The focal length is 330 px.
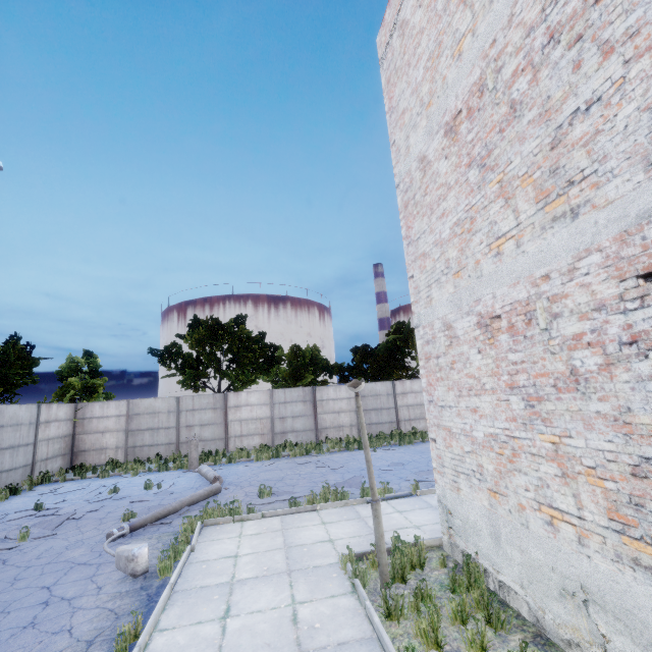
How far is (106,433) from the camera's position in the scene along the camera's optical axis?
19.6m

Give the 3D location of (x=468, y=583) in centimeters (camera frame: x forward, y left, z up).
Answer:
(499, -218, -394)

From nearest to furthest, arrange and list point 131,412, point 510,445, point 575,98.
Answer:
1. point 575,98
2. point 510,445
3. point 131,412

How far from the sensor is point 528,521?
427 cm

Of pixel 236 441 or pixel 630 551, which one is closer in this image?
pixel 630 551

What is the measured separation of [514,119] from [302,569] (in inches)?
313

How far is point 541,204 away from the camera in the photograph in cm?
391

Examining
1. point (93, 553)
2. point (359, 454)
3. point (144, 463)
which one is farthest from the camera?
point (144, 463)

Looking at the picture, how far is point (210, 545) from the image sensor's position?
7.34 m

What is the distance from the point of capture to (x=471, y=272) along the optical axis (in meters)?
5.25

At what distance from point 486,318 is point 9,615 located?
8.97 metres

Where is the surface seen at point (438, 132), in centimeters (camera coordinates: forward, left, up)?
(605, -209, 359)

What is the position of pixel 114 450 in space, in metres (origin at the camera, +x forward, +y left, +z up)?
(19.48, 12.63, -7.46)

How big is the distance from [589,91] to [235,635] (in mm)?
7766

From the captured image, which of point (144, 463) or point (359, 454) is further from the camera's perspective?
point (144, 463)

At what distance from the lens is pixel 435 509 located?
8453mm

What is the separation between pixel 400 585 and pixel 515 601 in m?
1.67

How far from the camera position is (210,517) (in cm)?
884

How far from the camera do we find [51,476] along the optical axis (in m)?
15.5

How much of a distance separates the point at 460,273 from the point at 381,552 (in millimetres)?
4794

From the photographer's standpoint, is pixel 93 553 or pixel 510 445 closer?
pixel 510 445

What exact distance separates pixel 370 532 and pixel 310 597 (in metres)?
2.59

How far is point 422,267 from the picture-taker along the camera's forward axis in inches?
269
